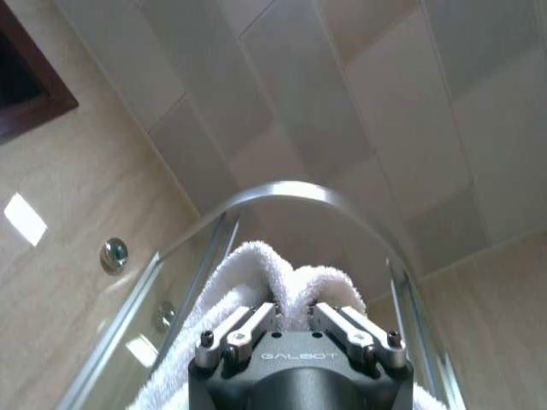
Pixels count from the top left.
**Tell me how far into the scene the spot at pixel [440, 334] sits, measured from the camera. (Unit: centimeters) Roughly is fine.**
roughly 118 cm

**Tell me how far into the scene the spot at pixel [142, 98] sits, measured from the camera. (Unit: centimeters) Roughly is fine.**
roughly 128 cm

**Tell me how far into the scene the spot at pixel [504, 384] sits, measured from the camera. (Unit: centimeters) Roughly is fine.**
roughly 95 cm

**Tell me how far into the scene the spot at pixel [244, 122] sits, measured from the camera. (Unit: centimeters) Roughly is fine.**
roughly 124 cm

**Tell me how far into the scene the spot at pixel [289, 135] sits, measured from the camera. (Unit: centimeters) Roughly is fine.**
roughly 123 cm

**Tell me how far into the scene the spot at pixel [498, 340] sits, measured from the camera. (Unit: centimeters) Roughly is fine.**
roughly 104 cm

